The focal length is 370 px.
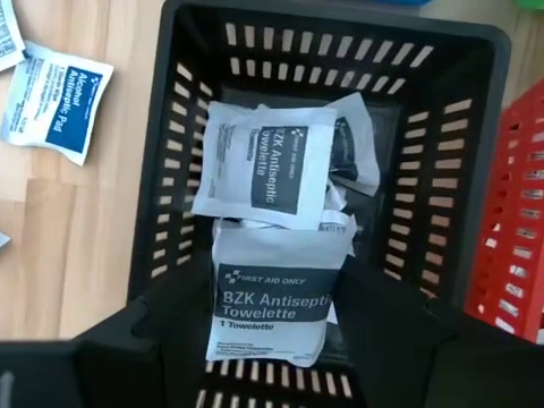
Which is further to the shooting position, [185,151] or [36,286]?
[36,286]

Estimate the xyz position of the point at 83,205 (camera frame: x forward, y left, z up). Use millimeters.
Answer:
(175, 94, -1)

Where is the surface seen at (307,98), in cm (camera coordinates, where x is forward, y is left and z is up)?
(17.1, -1.6, 4.9)

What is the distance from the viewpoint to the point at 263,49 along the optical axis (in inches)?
5.57

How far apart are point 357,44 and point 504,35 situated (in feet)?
0.146

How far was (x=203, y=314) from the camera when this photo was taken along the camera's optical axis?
8.7 centimetres

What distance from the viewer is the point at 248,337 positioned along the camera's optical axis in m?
0.107

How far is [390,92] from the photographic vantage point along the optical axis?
0.164 m

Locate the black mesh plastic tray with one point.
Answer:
(443, 136)

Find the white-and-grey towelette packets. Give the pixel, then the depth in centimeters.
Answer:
[266,170], 14.9 centimeters

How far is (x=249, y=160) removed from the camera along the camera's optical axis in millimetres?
151

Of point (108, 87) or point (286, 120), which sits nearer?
point (286, 120)

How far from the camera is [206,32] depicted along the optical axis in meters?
0.132

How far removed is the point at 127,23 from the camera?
17.2 cm

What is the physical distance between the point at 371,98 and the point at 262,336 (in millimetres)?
116

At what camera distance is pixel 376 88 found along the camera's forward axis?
0.533 ft

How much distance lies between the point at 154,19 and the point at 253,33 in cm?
6.8

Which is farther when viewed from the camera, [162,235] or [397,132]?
[397,132]

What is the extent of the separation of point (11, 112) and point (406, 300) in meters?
0.194
